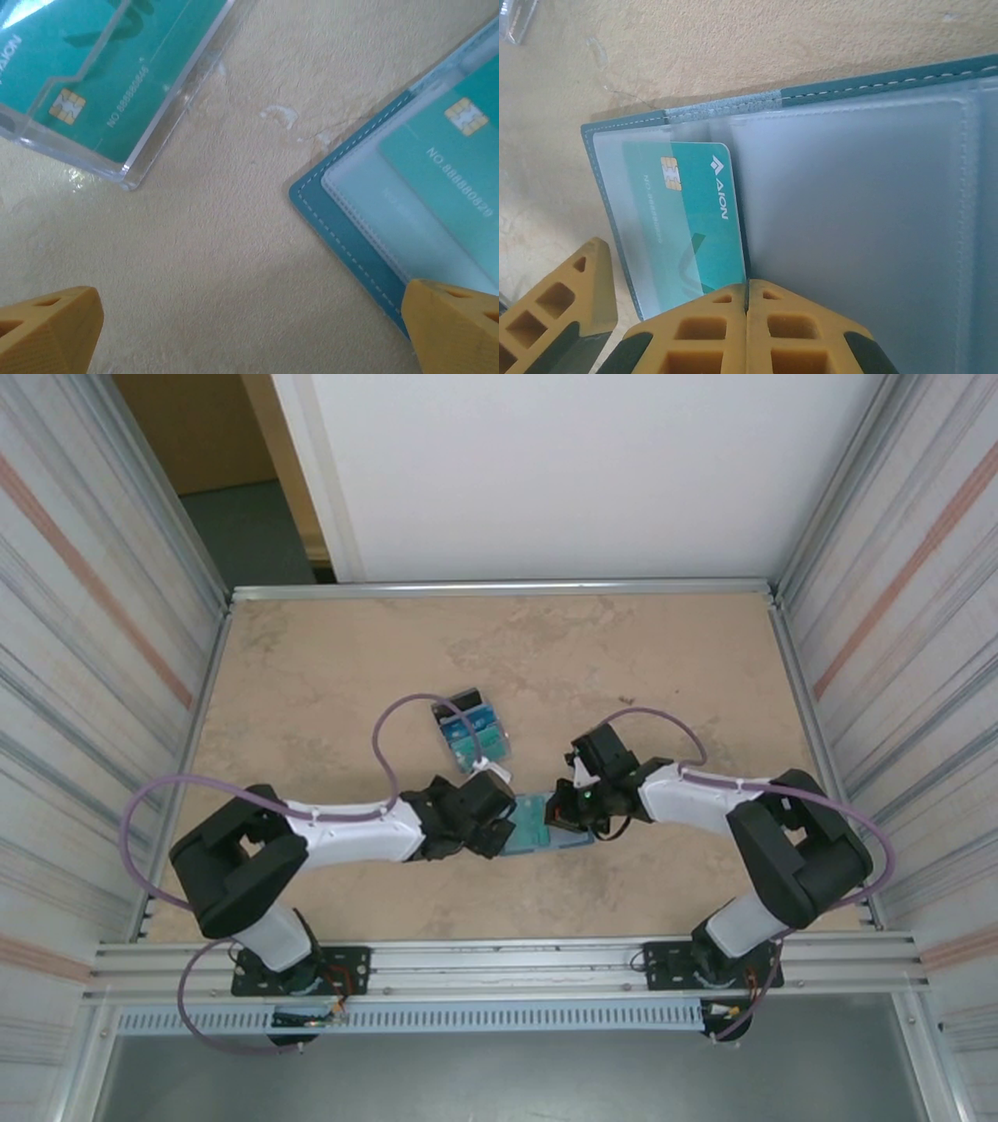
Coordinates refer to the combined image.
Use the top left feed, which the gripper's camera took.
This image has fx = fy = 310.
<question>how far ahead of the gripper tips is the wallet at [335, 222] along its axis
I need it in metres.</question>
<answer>I'd say 0.024 metres.</answer>
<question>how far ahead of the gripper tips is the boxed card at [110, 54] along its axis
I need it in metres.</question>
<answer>I'd say 0.051 metres.</answer>
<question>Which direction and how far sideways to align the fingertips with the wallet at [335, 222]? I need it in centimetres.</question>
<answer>Around 3.1 centimetres to the right.</answer>
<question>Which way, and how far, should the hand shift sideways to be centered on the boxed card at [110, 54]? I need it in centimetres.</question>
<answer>That's 5.1 centimetres to the left.</answer>
